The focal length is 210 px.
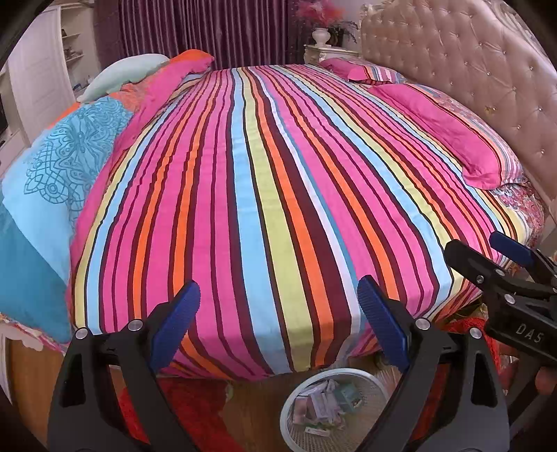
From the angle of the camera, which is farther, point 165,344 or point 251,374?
point 251,374

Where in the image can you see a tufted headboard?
(480,63)

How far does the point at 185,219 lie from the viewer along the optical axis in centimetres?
31.4

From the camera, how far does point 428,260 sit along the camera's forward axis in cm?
26.3

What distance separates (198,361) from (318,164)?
391 millimetres

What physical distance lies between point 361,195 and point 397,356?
314 mm

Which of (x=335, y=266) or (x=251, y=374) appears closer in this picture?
(x=335, y=266)

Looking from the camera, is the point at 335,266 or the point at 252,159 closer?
the point at 335,266

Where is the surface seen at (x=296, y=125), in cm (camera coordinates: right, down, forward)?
(4.7, -25.5, 50.1)

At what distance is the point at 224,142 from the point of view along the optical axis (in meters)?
0.455

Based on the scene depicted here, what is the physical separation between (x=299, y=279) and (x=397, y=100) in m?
0.859

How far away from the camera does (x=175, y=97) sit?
718 millimetres

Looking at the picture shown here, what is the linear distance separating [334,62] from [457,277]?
55.62 inches

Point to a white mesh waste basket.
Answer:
(366, 377)

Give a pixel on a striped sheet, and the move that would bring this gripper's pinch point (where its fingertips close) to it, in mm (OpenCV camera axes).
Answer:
(265, 181), offset (-22, -112, 233)

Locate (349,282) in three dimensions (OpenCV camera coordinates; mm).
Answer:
(89, 71, 250)

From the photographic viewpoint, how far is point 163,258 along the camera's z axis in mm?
271

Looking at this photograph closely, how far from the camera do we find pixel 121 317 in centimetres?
21.6

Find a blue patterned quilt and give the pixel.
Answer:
(59, 163)

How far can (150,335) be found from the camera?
0.205ft

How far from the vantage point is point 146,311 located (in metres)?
0.226
